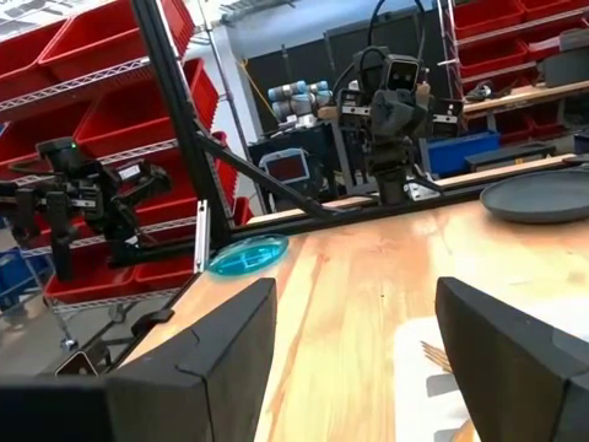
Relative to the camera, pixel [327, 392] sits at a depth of 34.8 cm.
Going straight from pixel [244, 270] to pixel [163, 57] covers 42.1 cm.
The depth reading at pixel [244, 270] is 66.3 cm.
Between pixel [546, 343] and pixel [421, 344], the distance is 32.6 cm.
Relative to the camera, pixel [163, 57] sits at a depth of 74.3 cm.
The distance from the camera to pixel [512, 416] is 6.9 cm.
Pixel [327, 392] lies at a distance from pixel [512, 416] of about 30.3 cm.
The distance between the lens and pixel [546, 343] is 6.6 cm.
